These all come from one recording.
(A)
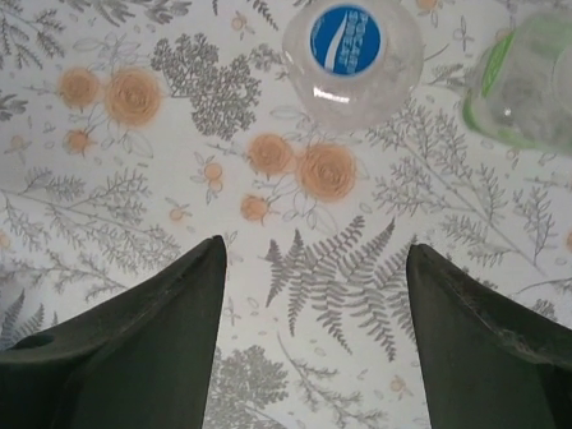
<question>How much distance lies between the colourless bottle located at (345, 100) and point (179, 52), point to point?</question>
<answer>12.0 cm</answer>
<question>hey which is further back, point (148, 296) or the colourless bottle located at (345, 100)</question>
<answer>the colourless bottle located at (345, 100)</answer>
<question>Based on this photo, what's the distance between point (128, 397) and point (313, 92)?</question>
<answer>27.9 cm</answer>
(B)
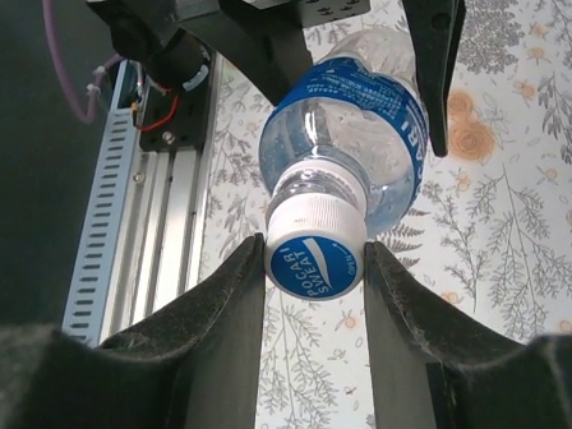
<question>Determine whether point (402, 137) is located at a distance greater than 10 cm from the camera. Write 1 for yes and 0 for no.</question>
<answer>1</answer>
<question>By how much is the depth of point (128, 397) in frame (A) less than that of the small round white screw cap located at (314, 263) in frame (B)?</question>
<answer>4.5 cm</answer>
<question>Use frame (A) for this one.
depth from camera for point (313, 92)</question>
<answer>33.1 cm</answer>
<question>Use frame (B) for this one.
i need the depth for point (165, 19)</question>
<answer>45.2 cm</answer>
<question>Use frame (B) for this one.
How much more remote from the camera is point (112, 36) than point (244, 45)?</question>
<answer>25.6 cm</answer>
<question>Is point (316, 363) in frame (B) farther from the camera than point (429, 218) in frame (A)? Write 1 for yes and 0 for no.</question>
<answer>0</answer>
